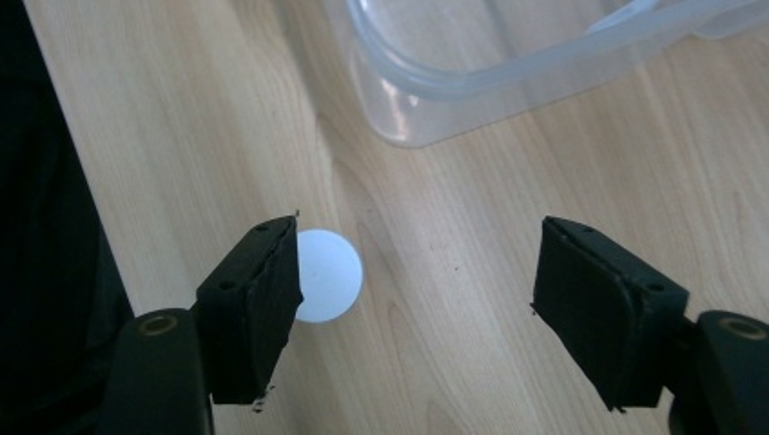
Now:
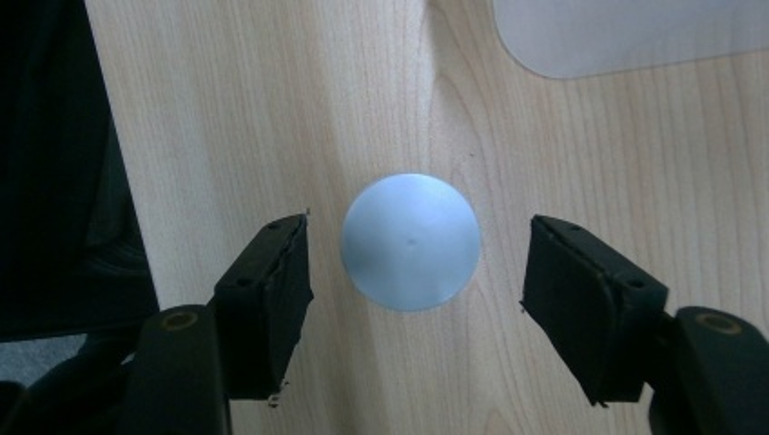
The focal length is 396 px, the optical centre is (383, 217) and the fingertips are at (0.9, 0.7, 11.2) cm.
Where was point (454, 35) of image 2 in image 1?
[339, 132]
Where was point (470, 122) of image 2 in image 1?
[363, 188]
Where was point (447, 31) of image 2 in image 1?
[333, 131]
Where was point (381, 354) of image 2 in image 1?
[334, 374]
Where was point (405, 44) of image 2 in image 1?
[306, 145]
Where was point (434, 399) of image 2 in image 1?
[382, 405]
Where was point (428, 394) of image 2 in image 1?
[377, 401]
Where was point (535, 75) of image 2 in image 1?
[401, 148]
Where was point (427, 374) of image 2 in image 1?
[372, 384]
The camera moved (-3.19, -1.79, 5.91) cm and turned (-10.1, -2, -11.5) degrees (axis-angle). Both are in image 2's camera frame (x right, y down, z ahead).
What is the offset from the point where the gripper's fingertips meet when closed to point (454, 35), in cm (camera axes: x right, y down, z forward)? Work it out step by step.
Match in image 1: (339, 132)
Lens distortion: small
Without the rotation = (339, 132) rotated by (10.1, 2, 11.5) degrees = (377, 50)
Disparity in x = 377 - 454 = -77 px
Pixels from centre = 377 - 383 = -6 px
Depth = (focal length * move right - pixels from centre * move ahead) / disparity = (396 * (-3.19) - (-6) * 5.91) / (-77) = (-1263.24 - (-35.46)) / (-77) = -1227.78 / (-77) = 15.9 cm
Right of the camera = (x - centre x) * depth / focal length = (454 - 383) * 15.9 / 396 = 2.9 cm
Down from the camera = (y - centre y) * depth / focal length = (35 - 217) * 15.9 / 396 = -7.3 cm
From the fingertips = (right, down, depth) - fingertips = (2.9, -7.3, 15.9) - (0.9, 0.7, 11.2) = (2.0, -8.0, 4.7) cm
Between the fingers? no
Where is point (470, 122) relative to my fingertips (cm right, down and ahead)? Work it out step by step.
Match in image 1: (363, 188)
Lens distortion: small
Without the rotation = (363, 188) rotated by (10.1, 2, 11.5) degrees = (390, 115)
Disparity in x = 390 - 470 = -80 px
Pixels from centre = 390 - 383 = 7 px
Depth = (focal length * move right - pixels from centre * move ahead) / disparity = (396 * (-3.19) - 7 * 5.91) / (-80) = (-1263.24 - 41.37) / (-80) = -1304.61 / (-80) = 16.3 cm
Right of the camera = (x - centre x) * depth / focal length = (470 - 383) * 16.3 / 396 = 3.6 cm
Down from the camera = (y - centre y) * depth / focal length = (122 - 217) * 16.3 / 396 = -3.9 cm
From the fingertips = (right, down, depth) - fingertips = (3.6, -3.9, 16.3) - (0.9, 0.7, 11.2) = (2.7, -4.6, 5.1) cm
Between the fingers? no
